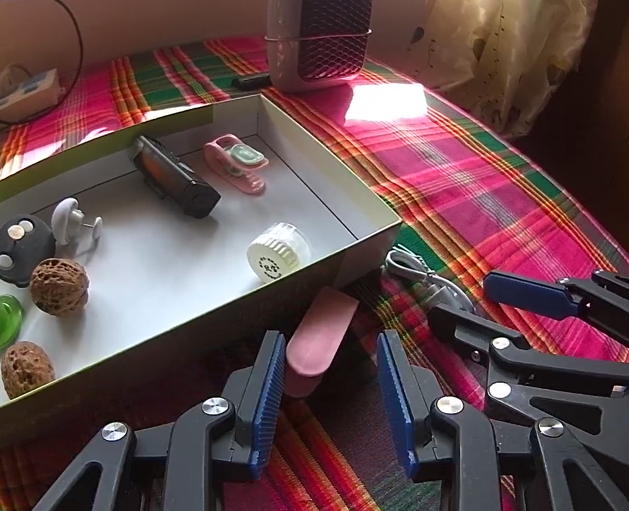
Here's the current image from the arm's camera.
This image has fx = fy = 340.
From the viewpoint of this photo, the spot at pixel (x=368, y=377) is 14.4 cm away.
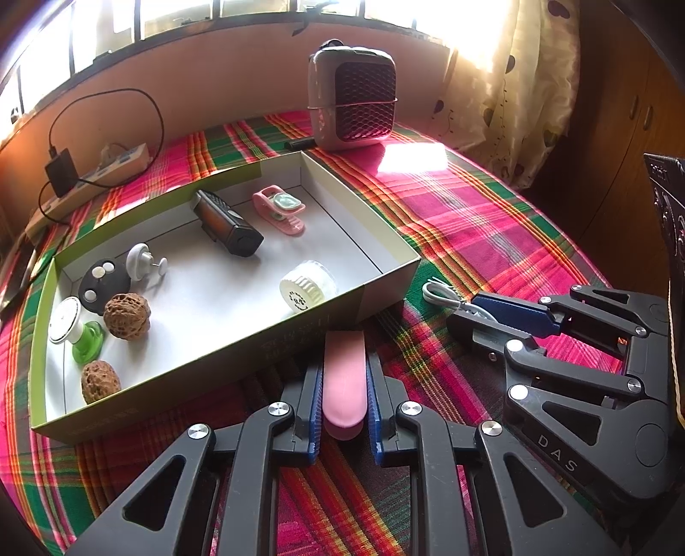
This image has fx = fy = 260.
From the viewpoint of this photo, the spot at pixel (x=546, y=266) is 19.2 cm away.
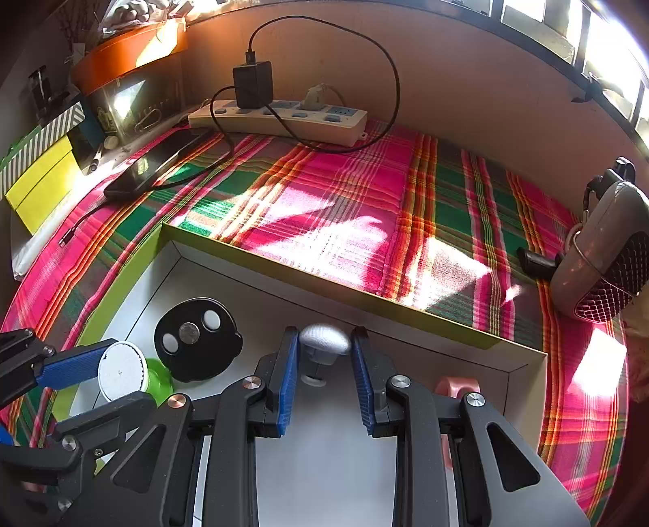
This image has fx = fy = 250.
From the viewpoint of this photo, the spot at pixel (x=241, y=370) is 11.9 cm away.
